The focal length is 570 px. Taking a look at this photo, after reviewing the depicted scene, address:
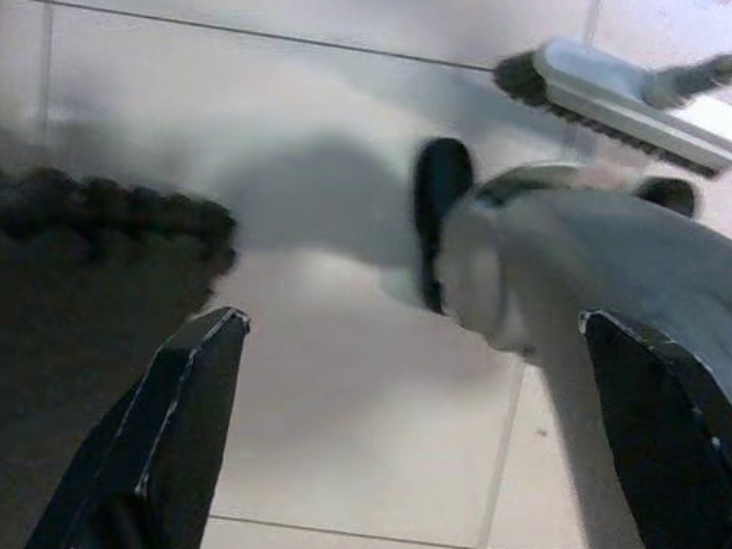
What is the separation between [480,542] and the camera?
73.7 centimetres

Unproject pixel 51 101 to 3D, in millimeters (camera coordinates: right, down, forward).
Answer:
(-340, -187, 613)

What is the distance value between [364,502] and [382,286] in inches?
10.91

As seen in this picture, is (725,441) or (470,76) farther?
(470,76)

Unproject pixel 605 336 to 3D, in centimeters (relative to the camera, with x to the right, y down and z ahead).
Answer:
(4.4, 1.1, 10.4)

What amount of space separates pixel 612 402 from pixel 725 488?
0.108ft

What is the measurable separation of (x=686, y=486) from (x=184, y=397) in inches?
2.77

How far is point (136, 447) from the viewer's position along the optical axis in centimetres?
7.3

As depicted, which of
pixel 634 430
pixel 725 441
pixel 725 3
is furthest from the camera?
pixel 725 3

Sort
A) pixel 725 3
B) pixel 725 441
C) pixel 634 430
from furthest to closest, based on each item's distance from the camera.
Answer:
pixel 725 3, pixel 634 430, pixel 725 441

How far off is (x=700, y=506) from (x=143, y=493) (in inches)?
2.77

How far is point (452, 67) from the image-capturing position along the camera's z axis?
0.607 meters

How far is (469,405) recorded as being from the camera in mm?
694

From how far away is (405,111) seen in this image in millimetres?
618

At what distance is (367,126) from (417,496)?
1.490ft

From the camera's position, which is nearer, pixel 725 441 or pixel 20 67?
pixel 725 441

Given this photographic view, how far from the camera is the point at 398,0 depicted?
593 millimetres

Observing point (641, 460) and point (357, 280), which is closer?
point (641, 460)

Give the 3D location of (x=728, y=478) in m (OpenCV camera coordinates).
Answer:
(0.044, 0.025, 0.069)

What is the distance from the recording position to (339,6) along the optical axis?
1.952 ft

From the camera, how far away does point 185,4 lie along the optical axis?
1.950 ft

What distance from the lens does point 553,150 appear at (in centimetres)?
62.1

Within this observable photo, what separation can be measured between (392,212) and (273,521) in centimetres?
41.2
